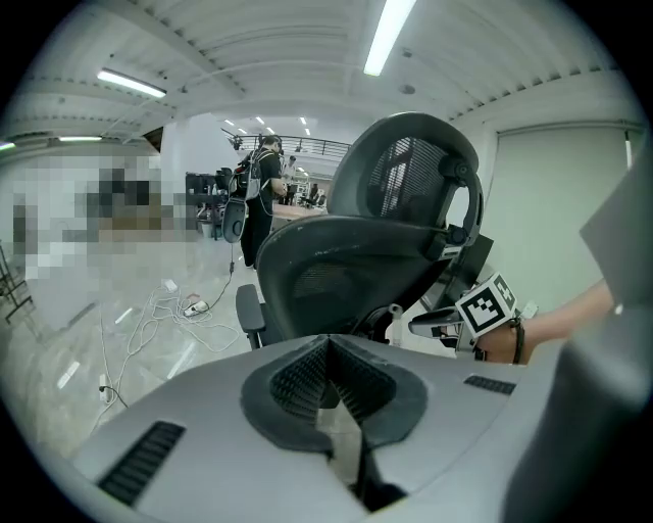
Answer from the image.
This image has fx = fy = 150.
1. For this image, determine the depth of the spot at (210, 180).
Its depth is about 3584 millimetres.
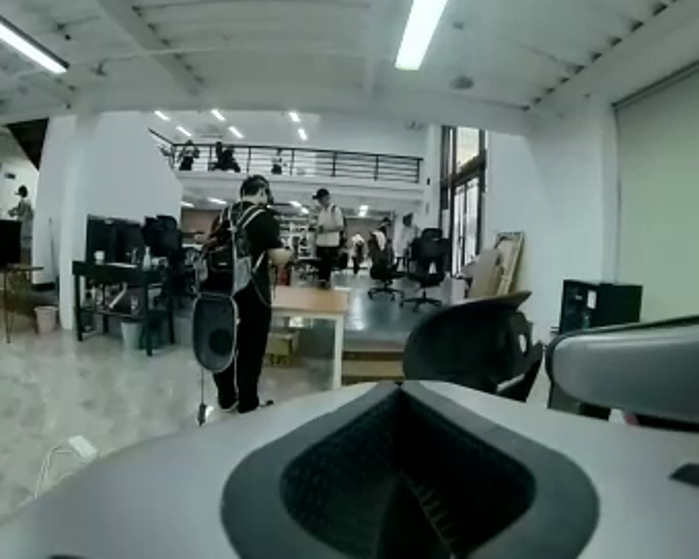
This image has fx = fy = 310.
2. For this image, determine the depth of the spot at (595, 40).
Its depth is about 1573 millimetres.
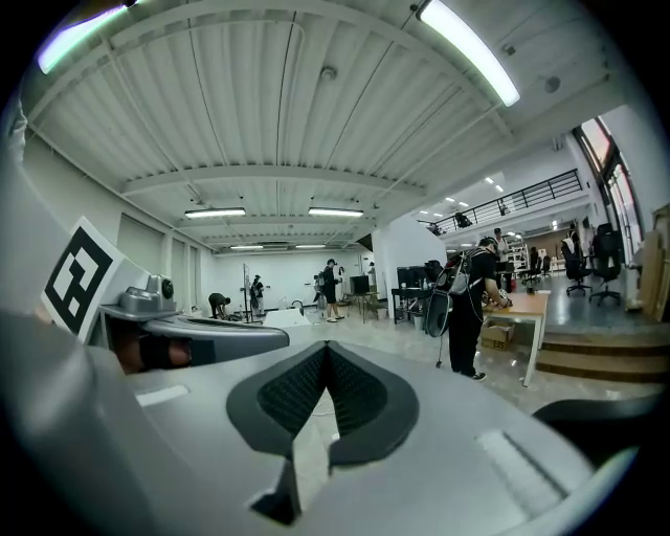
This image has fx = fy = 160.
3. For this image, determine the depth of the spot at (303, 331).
Its depth is about 2358 millimetres.
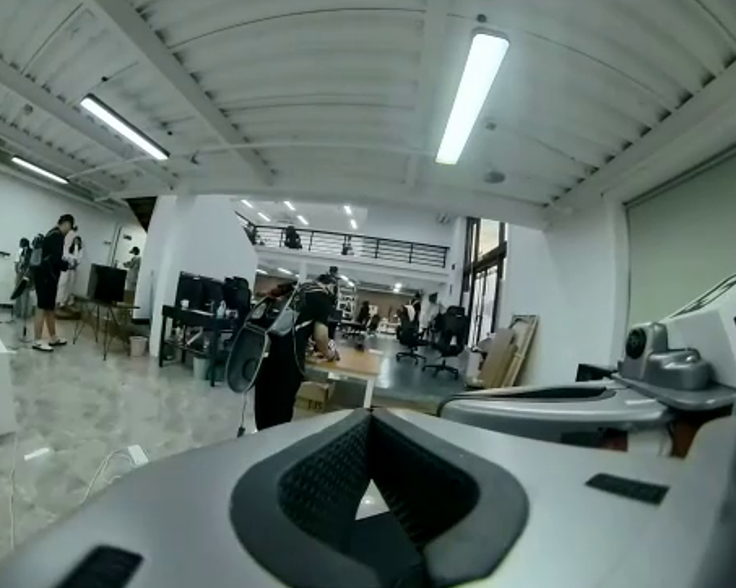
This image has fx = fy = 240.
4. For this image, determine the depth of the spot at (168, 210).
Its depth is about 3412 millimetres.
